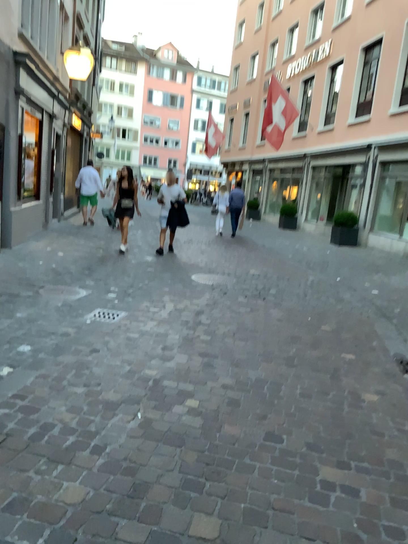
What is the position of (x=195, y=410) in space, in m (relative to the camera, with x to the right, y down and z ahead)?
(-0.04, 0.82, 2.59)

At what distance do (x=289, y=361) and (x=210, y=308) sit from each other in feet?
4.74

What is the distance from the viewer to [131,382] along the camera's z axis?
2.85 metres

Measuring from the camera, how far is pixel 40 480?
1861mm

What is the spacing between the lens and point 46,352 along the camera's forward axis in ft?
10.5

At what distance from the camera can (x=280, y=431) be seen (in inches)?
96.3

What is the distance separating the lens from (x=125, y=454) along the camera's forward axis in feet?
6.87

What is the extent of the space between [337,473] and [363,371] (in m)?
1.47

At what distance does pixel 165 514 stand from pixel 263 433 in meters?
0.80

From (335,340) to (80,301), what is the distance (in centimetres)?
250

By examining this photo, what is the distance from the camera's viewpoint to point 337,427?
8.43ft

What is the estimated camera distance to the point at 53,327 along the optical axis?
3734 millimetres

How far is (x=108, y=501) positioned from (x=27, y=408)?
872 mm

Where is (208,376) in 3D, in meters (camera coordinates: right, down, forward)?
(0.03, 0.75, 3.07)

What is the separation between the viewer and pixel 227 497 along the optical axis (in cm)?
188

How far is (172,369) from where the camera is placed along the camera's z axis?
3117mm

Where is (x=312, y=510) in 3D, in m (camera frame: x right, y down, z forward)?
(0.45, 1.00, 1.85)
